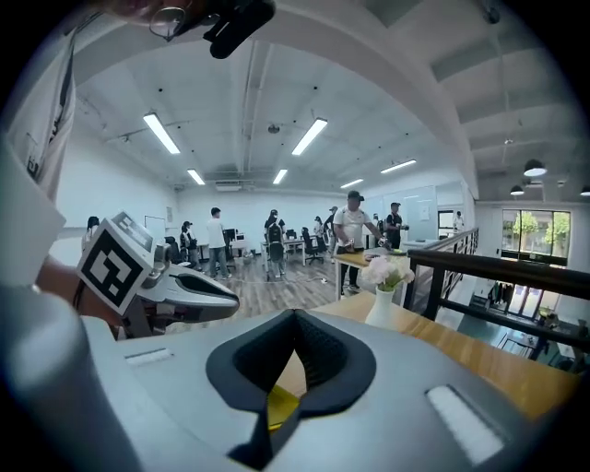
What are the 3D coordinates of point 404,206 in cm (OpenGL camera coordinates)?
(380.4, 105.7, -409.4)

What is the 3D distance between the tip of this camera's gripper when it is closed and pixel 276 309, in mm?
2145

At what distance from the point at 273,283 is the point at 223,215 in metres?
3.62

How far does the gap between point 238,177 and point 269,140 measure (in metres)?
2.08

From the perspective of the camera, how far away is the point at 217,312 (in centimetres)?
15.0

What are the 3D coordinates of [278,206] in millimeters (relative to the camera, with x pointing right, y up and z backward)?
(-671, 1214, -5498)

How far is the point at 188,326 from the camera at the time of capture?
1382 millimetres

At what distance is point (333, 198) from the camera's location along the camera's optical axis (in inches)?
236.18

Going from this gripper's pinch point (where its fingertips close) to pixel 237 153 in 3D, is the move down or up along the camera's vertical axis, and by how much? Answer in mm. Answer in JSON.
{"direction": "up", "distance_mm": 2315}

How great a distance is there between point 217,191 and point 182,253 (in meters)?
2.90

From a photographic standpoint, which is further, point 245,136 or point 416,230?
point 416,230

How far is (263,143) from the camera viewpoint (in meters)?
3.37

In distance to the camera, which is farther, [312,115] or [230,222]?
[230,222]

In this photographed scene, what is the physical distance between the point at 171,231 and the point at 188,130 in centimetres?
354.6

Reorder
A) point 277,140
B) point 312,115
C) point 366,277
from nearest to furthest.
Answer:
point 366,277
point 312,115
point 277,140

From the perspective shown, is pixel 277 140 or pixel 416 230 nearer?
pixel 277 140

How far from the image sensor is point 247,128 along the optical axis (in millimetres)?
2592

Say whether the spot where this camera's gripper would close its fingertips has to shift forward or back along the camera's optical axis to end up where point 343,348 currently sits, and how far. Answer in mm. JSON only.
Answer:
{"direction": "back", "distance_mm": 46}

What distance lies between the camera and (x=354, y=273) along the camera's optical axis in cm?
221.3

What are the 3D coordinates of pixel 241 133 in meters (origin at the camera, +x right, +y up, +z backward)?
(-1.193, 2.318, -2.566)

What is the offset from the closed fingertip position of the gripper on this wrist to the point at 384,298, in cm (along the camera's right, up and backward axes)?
(27.3, -12.9, -24.8)

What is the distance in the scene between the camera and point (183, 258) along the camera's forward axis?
297.4 cm

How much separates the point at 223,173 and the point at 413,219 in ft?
22.61

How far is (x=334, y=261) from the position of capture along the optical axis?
13.797 feet

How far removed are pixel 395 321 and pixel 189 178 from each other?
6275 mm

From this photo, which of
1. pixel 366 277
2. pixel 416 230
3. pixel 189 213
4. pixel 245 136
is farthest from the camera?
pixel 189 213

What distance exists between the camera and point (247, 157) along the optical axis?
3.92 meters
